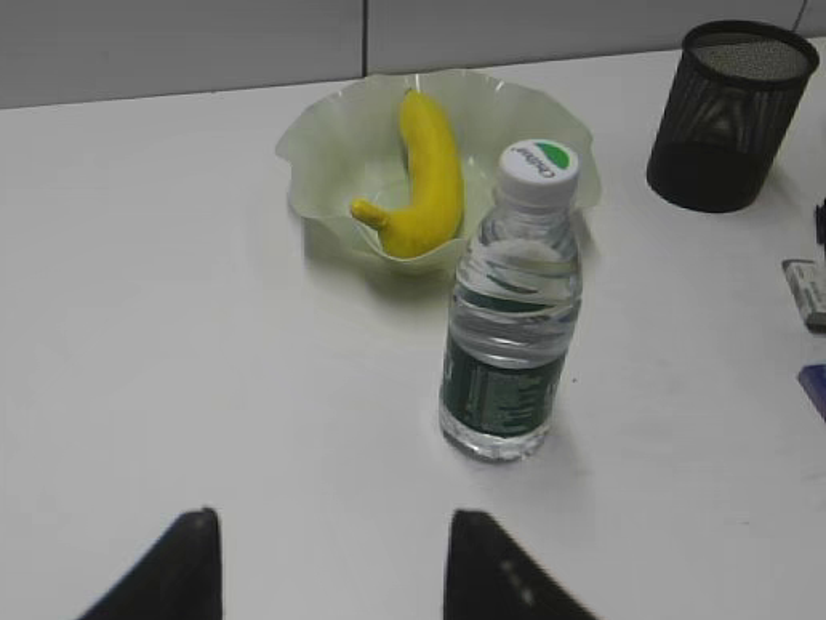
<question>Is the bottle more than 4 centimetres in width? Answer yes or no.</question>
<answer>yes</answer>
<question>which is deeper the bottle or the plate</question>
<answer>the plate</answer>
